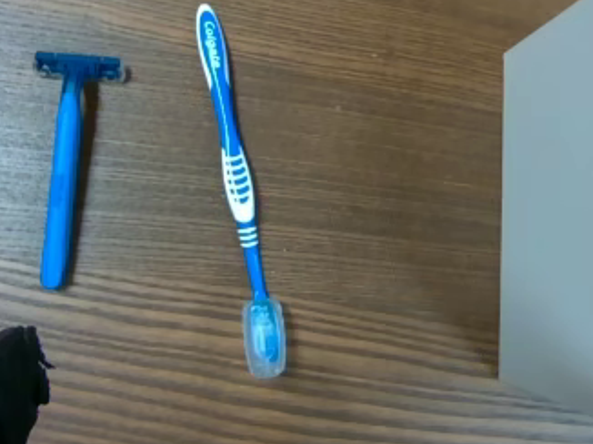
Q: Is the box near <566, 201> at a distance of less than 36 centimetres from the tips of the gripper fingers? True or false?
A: true
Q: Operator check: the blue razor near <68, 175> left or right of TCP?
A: left
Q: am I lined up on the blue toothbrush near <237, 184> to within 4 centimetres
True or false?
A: false
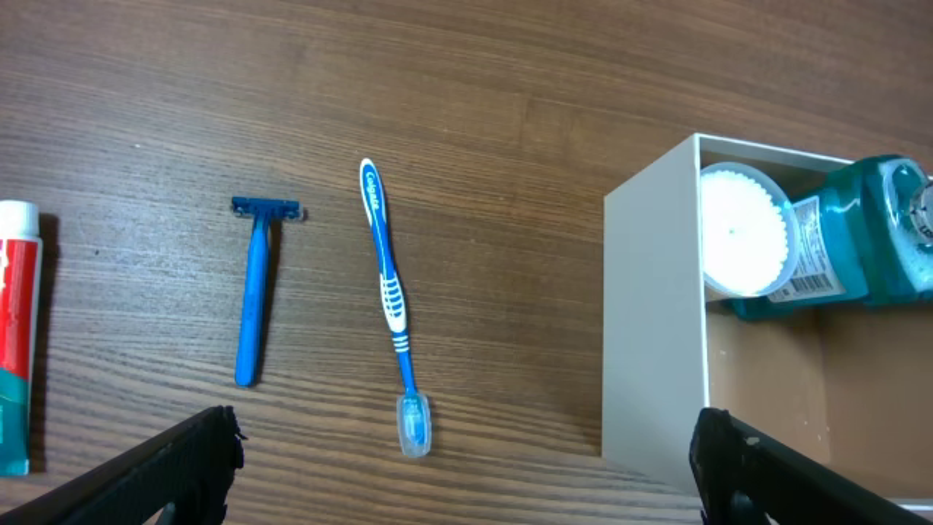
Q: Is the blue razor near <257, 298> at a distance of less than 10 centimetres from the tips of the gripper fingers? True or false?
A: false
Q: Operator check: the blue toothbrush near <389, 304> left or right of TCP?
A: left
